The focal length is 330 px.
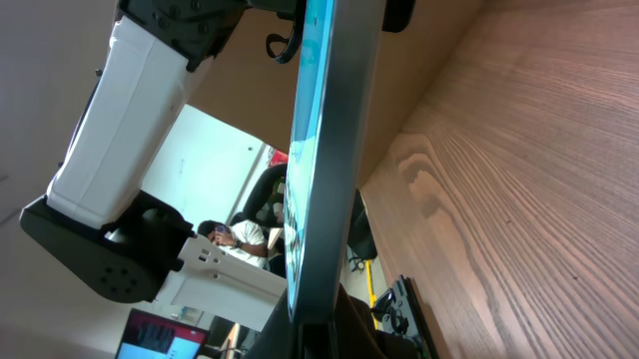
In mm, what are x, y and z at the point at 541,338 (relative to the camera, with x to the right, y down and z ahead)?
(225, 160, 320)

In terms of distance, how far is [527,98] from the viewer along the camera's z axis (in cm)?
46.9

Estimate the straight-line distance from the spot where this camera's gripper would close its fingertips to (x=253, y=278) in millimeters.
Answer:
281

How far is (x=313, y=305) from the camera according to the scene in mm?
65

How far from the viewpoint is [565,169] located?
1.212 feet

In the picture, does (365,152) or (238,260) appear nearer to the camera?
(238,260)

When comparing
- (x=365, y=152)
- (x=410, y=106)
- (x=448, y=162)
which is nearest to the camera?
(x=448, y=162)

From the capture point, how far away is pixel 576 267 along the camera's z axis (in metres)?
0.316

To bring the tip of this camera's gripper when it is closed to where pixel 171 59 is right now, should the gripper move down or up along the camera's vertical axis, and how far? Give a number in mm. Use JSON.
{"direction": "up", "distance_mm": 121}

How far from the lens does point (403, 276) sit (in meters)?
0.571

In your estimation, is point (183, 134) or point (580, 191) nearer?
point (580, 191)

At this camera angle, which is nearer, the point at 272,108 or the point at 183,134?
the point at 272,108

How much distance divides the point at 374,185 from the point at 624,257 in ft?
1.881

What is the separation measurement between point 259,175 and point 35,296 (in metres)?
2.249

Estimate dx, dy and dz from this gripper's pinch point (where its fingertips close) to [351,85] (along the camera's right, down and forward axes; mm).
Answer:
(6, -50, -44)

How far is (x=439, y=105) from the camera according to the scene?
70.2 cm

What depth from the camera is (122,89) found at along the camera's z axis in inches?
9.39

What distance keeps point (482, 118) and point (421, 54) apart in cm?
28.4

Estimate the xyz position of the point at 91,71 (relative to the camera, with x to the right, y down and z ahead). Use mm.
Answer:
(-1519, -727, 2166)

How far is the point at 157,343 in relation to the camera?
145.2 centimetres

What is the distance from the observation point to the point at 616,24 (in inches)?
15.27

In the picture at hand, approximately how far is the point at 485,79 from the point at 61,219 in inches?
25.45

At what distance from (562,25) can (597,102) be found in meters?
0.171

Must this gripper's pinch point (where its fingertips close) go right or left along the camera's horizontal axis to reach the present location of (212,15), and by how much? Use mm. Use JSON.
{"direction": "left", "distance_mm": 70}

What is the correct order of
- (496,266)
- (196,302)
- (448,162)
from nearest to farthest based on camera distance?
(196,302)
(496,266)
(448,162)

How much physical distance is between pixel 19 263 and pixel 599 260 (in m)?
3.659

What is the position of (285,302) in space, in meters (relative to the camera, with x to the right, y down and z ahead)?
(-0.007, 0.029, 0.076)
